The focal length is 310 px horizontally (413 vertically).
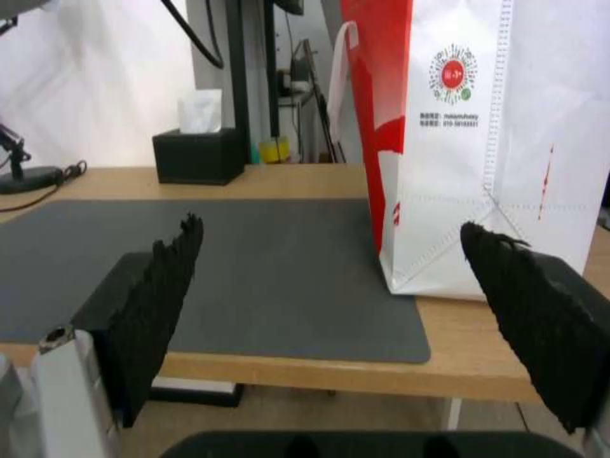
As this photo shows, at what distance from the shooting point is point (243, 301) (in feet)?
1.329

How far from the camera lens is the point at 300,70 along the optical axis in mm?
2530

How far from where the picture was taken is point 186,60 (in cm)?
89.0

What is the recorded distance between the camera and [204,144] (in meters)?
0.763

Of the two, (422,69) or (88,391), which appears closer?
(88,391)

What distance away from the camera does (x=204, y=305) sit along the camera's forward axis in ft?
1.325

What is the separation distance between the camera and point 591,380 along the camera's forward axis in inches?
2.99

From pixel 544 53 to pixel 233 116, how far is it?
1.008 metres

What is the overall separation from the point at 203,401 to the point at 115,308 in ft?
4.505

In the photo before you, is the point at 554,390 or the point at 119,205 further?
the point at 119,205

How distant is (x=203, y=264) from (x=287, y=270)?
0.445ft

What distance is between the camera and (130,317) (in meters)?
0.079

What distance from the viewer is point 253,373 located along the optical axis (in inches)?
13.21

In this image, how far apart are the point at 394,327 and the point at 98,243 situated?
1.705ft

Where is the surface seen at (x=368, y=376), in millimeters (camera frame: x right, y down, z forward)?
(64, 115, 321)

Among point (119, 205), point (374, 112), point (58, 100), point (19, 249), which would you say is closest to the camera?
point (374, 112)

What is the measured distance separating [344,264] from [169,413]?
1142 mm

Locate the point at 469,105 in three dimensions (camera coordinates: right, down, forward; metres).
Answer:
(0.171, -0.097, 0.322)

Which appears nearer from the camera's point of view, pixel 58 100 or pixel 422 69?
pixel 422 69

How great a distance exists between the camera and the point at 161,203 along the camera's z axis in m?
0.695

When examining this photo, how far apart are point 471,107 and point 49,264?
2.094 ft

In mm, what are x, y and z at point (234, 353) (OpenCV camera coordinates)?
(-78, 102, 337)

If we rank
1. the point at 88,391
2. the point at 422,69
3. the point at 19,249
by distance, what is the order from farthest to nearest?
the point at 19,249 > the point at 422,69 > the point at 88,391
